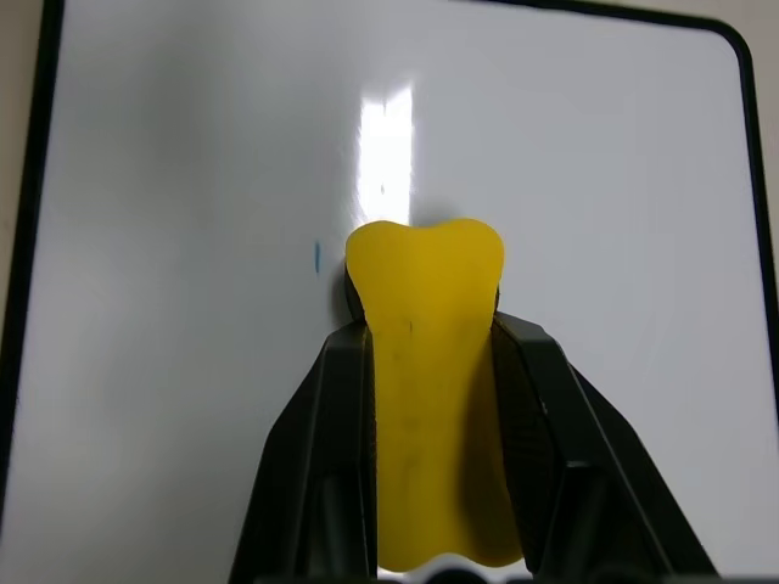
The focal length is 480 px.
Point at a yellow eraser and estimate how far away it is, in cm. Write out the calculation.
Position in the image: (424, 365)
Endpoints: (423, 228), (441, 552)
Size in the image = √((441 - 423)² + (552 - 228)²) = 324 px
Real size ≈ 6.1 cm
Depth = focal length · real size / size in the image = 480 · 6.1 / 324 = 9.0 cm
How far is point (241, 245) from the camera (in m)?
0.12
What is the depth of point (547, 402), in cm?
6.8
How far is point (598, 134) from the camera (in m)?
0.14
